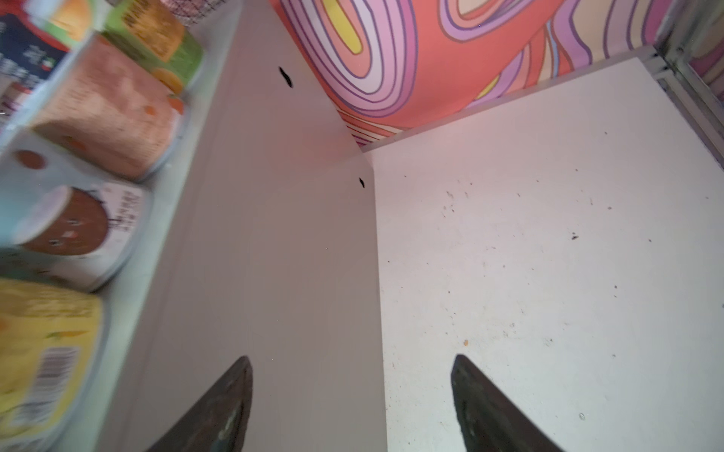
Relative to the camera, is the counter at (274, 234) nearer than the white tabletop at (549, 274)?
yes
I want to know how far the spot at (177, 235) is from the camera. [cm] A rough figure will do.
about 15 cm
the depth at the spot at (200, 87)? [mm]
about 212 mm
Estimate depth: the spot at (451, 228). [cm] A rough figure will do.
about 43 cm
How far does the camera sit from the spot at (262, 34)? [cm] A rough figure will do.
about 27 cm
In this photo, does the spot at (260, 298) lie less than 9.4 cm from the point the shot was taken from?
no
